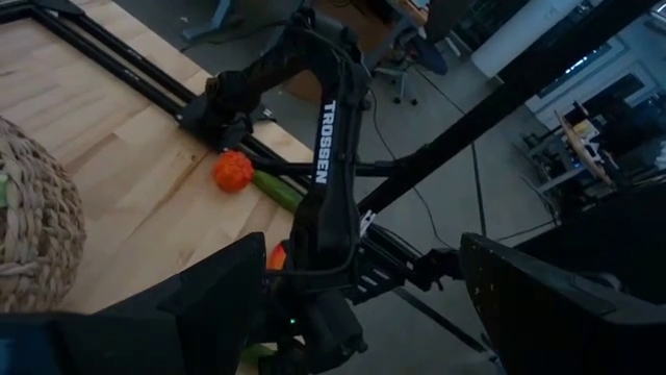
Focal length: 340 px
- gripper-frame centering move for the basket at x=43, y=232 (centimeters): left: 26.0, down: 7.6
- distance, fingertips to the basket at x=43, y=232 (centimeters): 31.3
